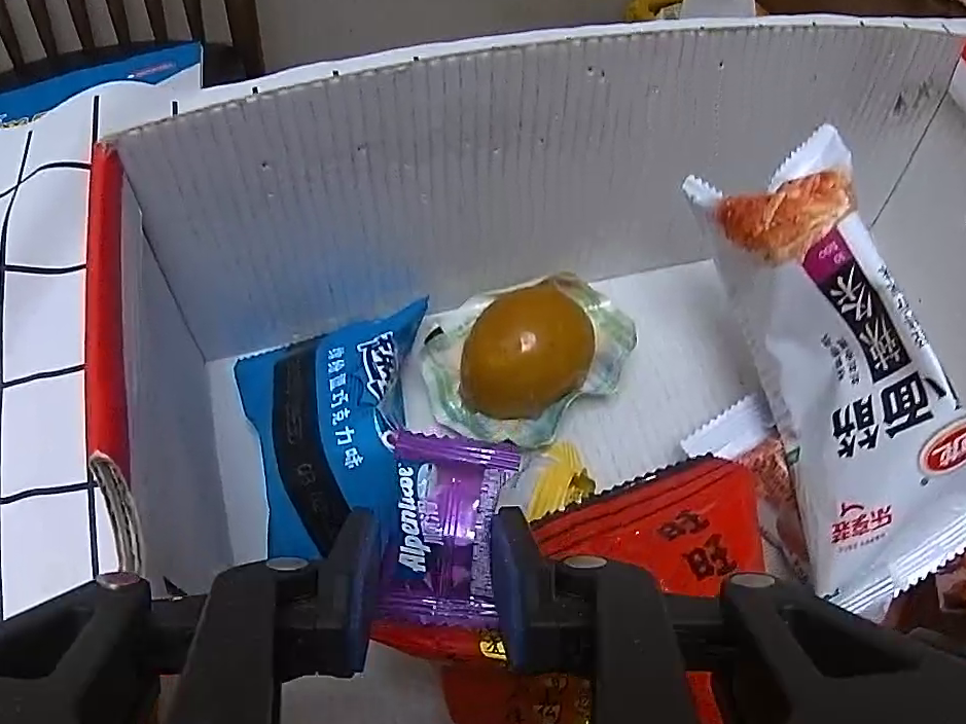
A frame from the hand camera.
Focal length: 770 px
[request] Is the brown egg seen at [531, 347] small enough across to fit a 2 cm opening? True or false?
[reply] false
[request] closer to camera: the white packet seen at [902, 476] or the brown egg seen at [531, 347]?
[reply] the white packet
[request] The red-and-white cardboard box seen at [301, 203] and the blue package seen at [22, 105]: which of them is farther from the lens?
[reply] the blue package
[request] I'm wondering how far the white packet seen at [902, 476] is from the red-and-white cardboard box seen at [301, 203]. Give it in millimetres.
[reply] 171 mm
